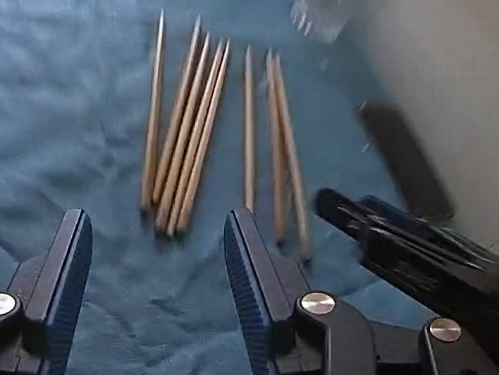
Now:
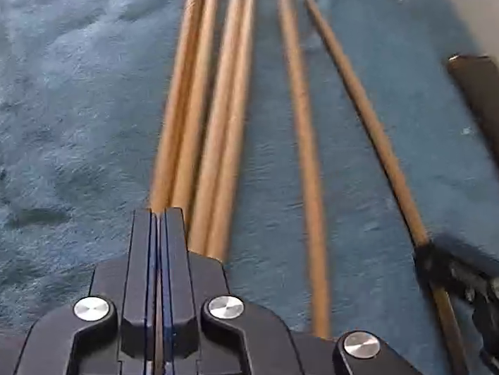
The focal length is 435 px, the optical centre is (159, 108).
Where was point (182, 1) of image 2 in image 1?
[186, 58]
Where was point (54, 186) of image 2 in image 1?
[126, 131]
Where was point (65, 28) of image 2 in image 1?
[127, 66]
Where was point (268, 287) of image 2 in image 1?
[225, 190]
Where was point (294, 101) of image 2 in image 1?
[245, 114]
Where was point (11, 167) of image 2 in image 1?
[106, 121]
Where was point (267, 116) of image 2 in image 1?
[229, 119]
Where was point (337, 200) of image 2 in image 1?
[265, 162]
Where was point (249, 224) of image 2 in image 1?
[216, 162]
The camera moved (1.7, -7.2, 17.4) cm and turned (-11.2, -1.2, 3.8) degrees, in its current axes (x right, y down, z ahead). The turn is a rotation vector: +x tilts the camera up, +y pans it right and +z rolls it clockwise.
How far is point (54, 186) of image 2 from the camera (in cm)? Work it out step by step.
In image 1: (126, 131)
Lens distortion: small
With the camera's turn undone = (126, 131) rotated by (11.2, 1.2, -3.8) degrees = (134, 47)
Disparity in y = 47 - 186 = -139 px
Pixels from centre = 47 - 108 = -61 px
Depth = (focal length × move down - pixels from centre × move ahead) / disparity = (435 × (-7.2) - (-61) × 17.4) / (-139) = (-3132 - (-1061.4)) / (-139) = -2070.6 / (-139) = 14.9 cm
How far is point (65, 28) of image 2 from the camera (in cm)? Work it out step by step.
In image 1: (127, 66)
Lens distortion: small
With the camera's turn undone = (127, 66) rotated by (11.2, 1.2, -3.8) degrees = (129, -20)
Disparity in x = 129 - 65 = 64 px
Pixels from centre = 129 - 159 = -30 px
Depth = (focal length × move right - pixels from centre × move ahead) / disparity = (435 × 1.7 - (-30) × 17.4) / 64 = (739.5 - (-522)) / 64 = 1261.5 / 64 = 19.7 cm
